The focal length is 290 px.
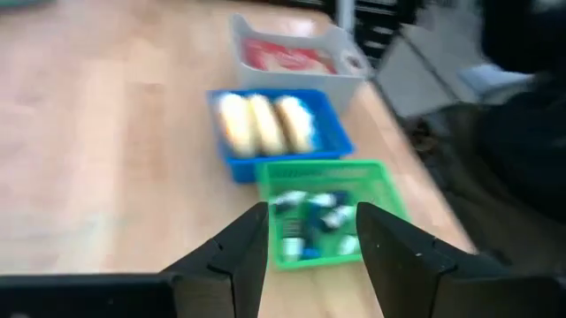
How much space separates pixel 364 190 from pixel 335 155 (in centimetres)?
6.9

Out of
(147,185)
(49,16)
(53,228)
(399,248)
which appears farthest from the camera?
(49,16)

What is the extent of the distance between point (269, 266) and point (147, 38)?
421 mm

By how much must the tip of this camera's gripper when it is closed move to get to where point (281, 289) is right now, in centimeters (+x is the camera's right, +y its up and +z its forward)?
(-1.4, -11.1, 18.2)

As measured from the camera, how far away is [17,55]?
386 mm

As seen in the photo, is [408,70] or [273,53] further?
[408,70]

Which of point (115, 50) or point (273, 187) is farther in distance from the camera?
point (115, 50)

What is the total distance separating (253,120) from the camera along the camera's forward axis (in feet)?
1.057

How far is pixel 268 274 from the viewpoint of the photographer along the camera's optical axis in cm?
29.7

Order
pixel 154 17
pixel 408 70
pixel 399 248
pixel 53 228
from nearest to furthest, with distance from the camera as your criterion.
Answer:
pixel 399 248
pixel 53 228
pixel 154 17
pixel 408 70

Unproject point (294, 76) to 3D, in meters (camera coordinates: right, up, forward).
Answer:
(0.013, 0.114, 0.380)

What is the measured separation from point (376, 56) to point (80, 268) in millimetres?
844

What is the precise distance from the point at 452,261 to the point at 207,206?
29.3cm

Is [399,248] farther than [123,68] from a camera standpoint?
No

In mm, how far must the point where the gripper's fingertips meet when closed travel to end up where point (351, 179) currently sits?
277

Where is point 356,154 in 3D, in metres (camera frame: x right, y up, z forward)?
(0.108, 0.012, 0.435)

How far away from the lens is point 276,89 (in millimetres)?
386

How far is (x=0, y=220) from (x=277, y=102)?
0.299 meters

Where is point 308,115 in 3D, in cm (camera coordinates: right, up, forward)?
(2.7, 5.5, 33.5)

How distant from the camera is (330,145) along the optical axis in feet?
1.248

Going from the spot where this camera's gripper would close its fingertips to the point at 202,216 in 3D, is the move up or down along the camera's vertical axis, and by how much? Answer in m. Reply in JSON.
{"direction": "down", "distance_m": 0.042}

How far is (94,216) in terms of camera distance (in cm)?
28.8

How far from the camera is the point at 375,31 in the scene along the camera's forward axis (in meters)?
0.768

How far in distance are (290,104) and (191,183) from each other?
14.9 cm

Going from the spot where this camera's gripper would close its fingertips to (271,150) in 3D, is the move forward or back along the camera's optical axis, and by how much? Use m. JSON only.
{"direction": "forward", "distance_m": 0.220}

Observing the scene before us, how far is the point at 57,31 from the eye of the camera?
43.3 centimetres

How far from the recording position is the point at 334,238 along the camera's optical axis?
0.338 m
